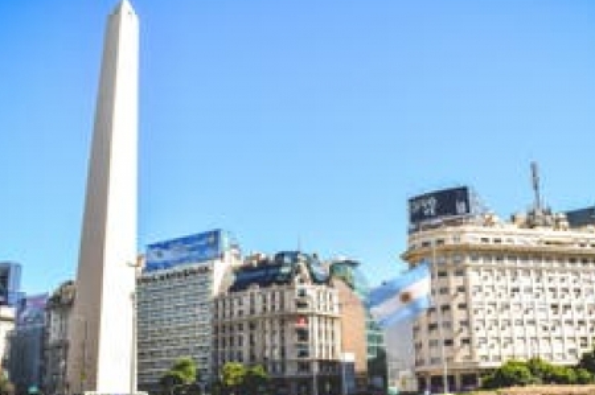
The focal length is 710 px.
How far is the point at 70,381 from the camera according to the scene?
54513 mm

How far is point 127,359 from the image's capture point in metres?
55.0

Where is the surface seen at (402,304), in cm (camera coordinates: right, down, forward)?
(584, 594, 3902)

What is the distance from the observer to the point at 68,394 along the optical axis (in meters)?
54.3

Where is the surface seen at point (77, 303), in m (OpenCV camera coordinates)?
(-16.83, 8.09, 54.98)

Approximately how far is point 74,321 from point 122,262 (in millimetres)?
5712

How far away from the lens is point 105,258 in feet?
173

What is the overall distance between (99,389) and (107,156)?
17.4m

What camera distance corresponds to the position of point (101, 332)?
52.1 metres

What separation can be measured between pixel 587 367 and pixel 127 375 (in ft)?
161

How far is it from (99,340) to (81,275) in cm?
579

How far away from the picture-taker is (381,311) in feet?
129

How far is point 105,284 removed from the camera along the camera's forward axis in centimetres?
5249

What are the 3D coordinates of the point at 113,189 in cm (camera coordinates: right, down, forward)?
(-1404, -61, 5456)

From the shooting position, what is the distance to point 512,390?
35.5 m

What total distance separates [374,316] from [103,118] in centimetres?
2954

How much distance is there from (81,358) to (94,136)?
17.4 m

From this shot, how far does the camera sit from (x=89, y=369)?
172 feet
